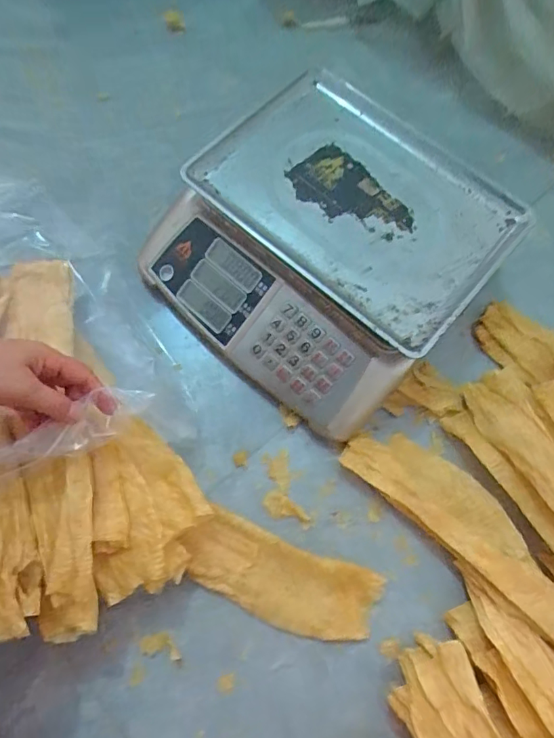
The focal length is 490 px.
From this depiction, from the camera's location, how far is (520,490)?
1.735 feet

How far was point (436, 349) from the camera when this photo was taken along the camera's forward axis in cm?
62.0

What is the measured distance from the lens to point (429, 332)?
0.508 metres

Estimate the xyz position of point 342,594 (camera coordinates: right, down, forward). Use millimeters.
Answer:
(67, 231, 504)

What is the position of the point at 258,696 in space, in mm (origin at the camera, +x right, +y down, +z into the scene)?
(-19, 327, 490)

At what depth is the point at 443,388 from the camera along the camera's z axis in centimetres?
59.0

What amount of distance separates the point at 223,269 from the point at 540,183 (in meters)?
0.493

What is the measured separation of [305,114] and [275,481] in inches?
17.13

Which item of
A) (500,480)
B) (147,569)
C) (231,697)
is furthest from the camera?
(500,480)

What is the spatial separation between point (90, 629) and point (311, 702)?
23.5 cm

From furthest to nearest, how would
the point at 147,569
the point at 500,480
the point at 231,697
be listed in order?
the point at 500,480, the point at 231,697, the point at 147,569

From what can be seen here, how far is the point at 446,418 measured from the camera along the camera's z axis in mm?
576

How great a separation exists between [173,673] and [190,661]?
0.019 m

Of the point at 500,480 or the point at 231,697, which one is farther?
the point at 500,480

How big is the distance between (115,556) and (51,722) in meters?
0.187

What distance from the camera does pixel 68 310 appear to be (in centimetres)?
53.8

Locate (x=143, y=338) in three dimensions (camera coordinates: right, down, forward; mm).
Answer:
(-165, -37, 608)

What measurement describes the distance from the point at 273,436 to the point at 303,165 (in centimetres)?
32.1

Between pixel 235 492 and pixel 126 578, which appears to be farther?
pixel 235 492

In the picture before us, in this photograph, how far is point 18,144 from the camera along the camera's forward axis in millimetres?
724

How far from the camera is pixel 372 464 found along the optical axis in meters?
0.545

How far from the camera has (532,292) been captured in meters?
0.681

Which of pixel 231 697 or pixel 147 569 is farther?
pixel 231 697
